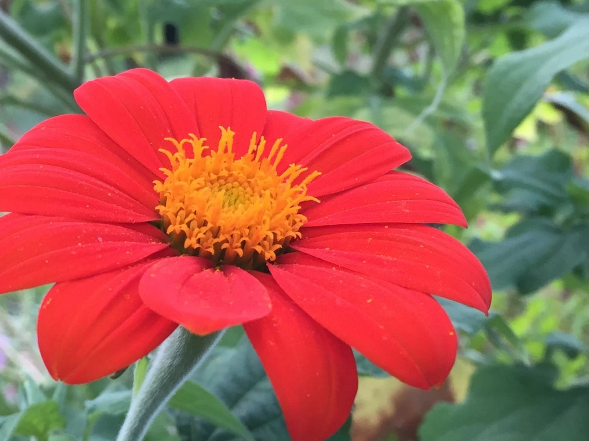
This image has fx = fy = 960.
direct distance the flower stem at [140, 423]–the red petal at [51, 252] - 0.029 m
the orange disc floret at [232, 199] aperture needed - 0.026 m
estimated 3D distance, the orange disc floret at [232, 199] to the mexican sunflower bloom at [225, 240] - 0.011 m
